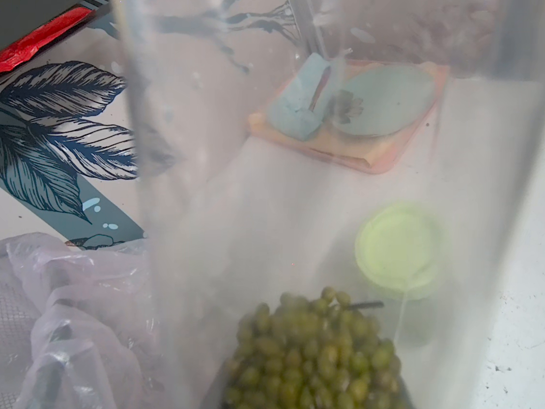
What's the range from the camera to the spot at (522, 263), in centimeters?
33.7 cm
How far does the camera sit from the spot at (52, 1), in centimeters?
34.3 cm
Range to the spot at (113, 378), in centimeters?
16.5 cm
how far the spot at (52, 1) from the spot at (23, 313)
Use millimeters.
286 mm
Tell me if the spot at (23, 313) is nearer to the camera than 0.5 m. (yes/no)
yes
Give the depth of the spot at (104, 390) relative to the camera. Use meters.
0.152 m
